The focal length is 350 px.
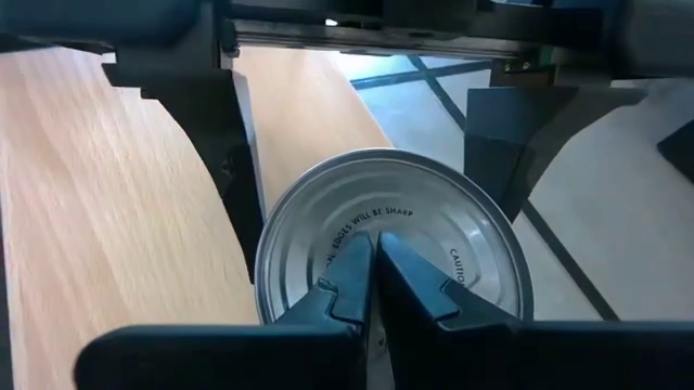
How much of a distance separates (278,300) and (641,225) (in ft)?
6.544

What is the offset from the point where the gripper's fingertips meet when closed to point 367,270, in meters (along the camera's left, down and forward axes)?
(0.006, -0.002, -0.030)

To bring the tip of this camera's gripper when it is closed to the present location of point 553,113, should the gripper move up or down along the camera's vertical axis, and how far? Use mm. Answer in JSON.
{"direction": "up", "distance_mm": 45}

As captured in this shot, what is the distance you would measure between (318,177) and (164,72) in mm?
49

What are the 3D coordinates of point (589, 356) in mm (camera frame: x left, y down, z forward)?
(-25, 16, 35)

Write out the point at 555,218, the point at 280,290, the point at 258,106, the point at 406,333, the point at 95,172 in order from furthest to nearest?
the point at 555,218 > the point at 258,106 > the point at 95,172 > the point at 280,290 > the point at 406,333

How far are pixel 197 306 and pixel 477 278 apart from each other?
0.111 meters

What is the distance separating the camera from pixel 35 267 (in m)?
0.140

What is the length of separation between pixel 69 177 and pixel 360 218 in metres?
0.141

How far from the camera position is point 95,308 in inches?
5.41

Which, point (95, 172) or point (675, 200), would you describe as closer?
point (95, 172)

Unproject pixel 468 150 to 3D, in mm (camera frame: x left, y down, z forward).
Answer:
(-52, -19, 148)

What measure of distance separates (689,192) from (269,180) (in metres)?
2.343

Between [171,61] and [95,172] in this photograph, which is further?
[95,172]

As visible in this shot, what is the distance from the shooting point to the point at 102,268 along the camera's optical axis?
145mm

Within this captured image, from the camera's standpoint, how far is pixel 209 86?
0.084 meters

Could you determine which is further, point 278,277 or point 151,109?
point 151,109

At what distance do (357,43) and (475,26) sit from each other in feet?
0.119

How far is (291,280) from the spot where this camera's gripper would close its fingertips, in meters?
0.028

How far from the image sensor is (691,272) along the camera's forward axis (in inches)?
58.45

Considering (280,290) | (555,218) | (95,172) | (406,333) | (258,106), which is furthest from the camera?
(555,218)

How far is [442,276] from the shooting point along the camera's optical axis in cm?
7.6

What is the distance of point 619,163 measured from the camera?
1756mm

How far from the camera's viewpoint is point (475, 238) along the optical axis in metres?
0.112

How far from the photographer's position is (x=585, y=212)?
1544 millimetres

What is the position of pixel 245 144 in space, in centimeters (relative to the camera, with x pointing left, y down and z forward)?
(2.8, -1.4, 9.8)

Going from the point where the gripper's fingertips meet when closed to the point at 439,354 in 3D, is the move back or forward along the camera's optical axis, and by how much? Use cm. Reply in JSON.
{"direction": "back", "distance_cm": 5.1}
